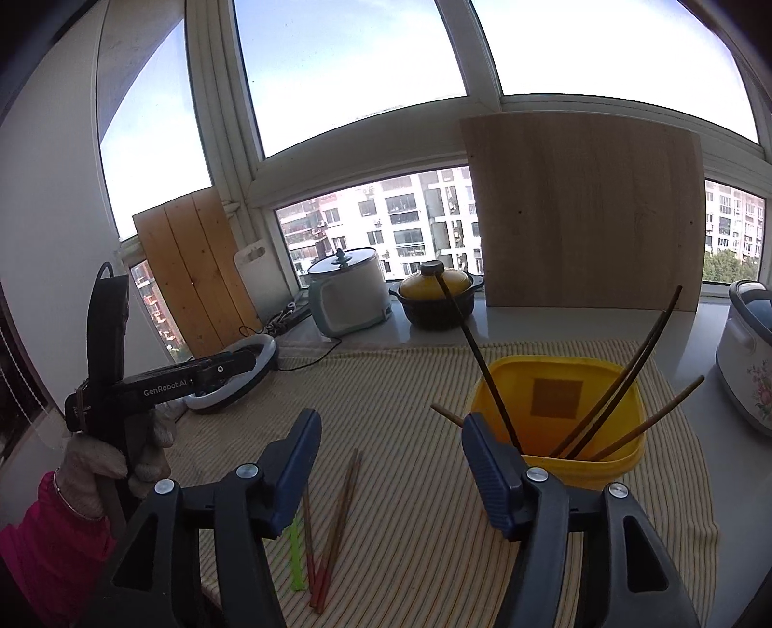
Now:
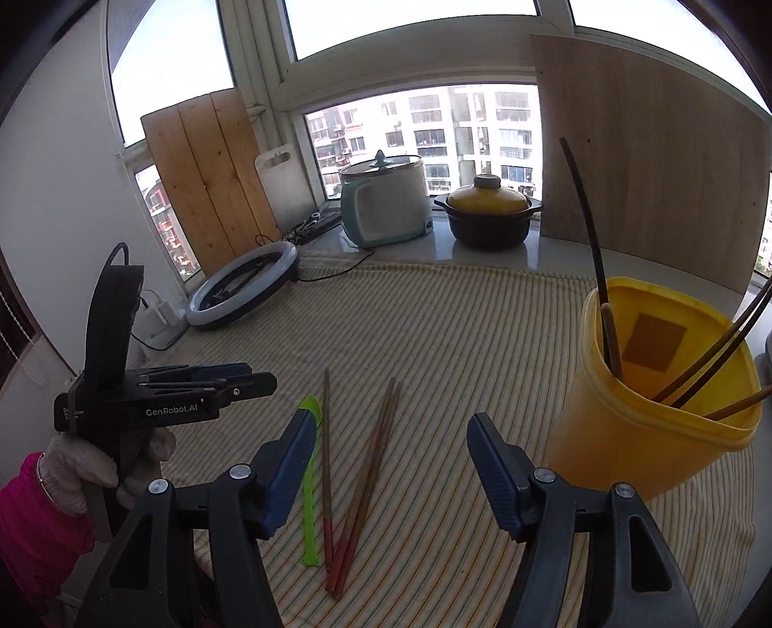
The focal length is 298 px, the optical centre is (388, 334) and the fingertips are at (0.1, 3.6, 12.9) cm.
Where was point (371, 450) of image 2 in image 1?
[340, 504]
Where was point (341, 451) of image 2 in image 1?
[318, 506]
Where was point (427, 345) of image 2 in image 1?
[384, 419]
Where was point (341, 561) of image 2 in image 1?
[321, 583]
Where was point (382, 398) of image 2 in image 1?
[347, 465]
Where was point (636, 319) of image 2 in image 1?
[533, 383]
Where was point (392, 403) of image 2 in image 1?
[355, 468]
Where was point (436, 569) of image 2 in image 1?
[394, 586]
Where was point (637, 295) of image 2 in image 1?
[528, 366]
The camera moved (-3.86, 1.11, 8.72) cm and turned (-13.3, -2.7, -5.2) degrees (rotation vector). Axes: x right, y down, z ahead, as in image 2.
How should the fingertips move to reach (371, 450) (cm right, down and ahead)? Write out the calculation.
Same point in image 1: (340, 504)
Lens distortion: too large to triangulate
Estimated depth ≈ 25.2 cm
Right of the camera ≈ -1.5 cm
Down from the camera ≈ 10.3 cm
From the fingertips = (right, down, depth) - fingertips = (-1.5, 10.3, 25.2) - (0.1, 3.6, 12.9) = (-1.6, 6.7, 12.3) cm
Between the fingers? no
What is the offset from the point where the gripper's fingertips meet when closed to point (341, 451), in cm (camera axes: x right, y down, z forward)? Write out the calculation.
Same point in image 1: (318, 506)
Lens distortion: too large to triangulate
Estimated depth ≈ 25.9 cm
Right of the camera ≈ -4.4 cm
Down from the camera ≈ 10.8 cm
From the fingertips = (right, down, depth) - fingertips = (-4.4, 10.8, 25.9) - (0.1, 3.6, 12.9) = (-4.5, 7.2, 13.0) cm
Between the fingers? no
